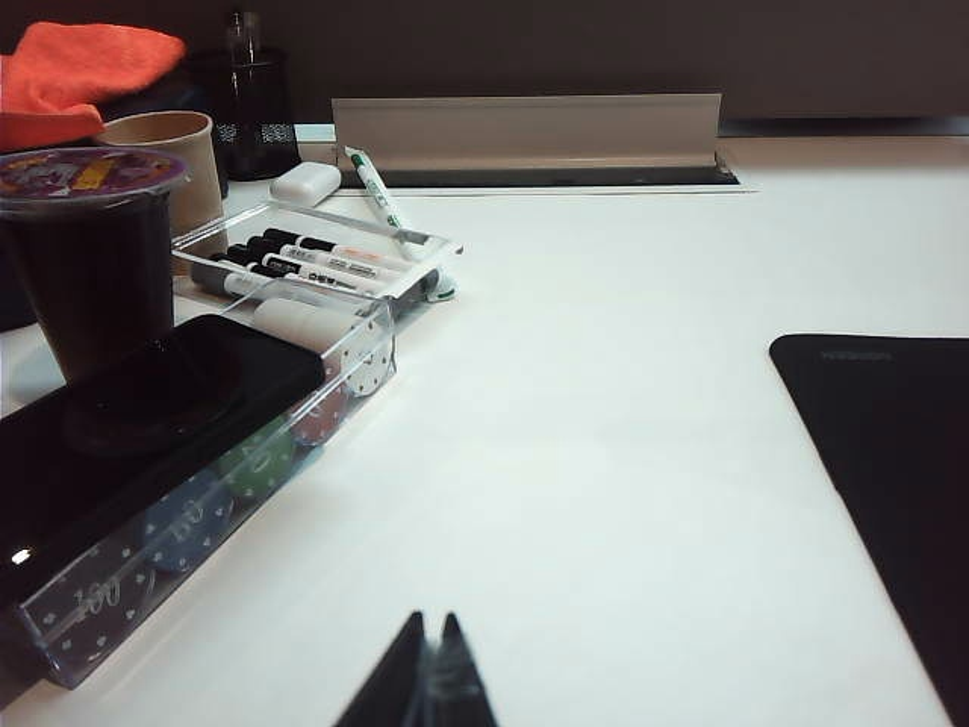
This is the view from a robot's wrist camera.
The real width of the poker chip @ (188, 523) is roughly 1.4 in.
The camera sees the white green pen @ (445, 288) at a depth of 17.3 in.
